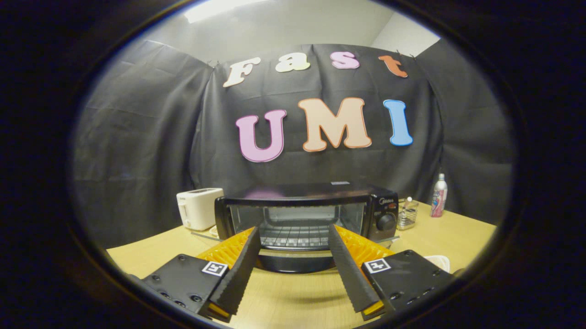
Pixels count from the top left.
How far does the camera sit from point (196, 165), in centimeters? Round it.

Roughly 78 cm from the viewpoint.

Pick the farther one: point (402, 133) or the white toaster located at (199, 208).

Point (402, 133) sits farther back.

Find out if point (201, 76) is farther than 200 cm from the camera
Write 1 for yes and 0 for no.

0

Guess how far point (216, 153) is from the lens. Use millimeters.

Around 782 mm.

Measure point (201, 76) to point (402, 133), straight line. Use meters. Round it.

Straight line: 1.49 m.

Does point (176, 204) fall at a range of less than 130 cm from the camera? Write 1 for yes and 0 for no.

1

